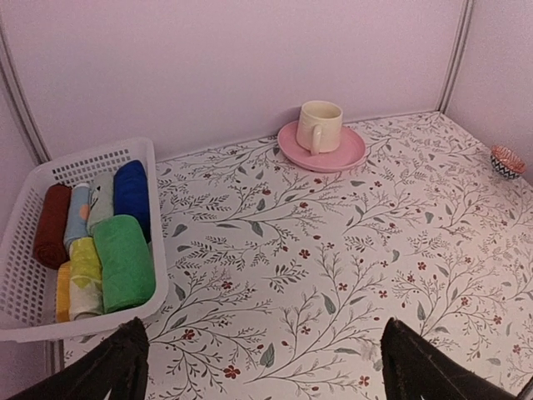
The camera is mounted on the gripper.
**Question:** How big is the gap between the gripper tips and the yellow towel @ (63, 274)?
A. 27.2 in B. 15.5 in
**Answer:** B

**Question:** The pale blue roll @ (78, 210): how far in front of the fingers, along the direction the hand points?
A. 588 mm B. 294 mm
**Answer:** B

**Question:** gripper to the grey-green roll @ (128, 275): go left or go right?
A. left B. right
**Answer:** A

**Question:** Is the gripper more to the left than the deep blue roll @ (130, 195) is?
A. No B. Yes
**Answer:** A

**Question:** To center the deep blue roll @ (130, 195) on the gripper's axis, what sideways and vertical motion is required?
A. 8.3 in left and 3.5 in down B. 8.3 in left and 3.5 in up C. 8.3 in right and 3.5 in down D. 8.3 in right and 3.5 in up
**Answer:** A

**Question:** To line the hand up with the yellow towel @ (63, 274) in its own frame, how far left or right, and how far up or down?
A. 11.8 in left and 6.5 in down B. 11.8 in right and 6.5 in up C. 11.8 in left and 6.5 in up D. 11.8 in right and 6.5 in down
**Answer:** A

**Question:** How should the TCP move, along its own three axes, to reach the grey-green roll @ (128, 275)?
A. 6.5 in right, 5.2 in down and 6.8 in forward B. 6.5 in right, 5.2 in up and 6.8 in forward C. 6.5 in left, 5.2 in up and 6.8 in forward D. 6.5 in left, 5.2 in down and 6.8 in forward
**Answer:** D

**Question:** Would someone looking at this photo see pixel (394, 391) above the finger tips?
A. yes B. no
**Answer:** B

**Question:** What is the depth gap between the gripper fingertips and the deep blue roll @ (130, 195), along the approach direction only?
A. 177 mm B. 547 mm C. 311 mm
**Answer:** C

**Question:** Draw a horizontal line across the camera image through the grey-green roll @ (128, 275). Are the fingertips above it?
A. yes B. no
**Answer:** B

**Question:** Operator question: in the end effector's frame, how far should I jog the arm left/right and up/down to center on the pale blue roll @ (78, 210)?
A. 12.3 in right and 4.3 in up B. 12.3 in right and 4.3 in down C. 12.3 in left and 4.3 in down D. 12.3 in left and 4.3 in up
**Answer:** C

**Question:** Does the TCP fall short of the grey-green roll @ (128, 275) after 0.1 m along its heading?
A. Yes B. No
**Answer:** A

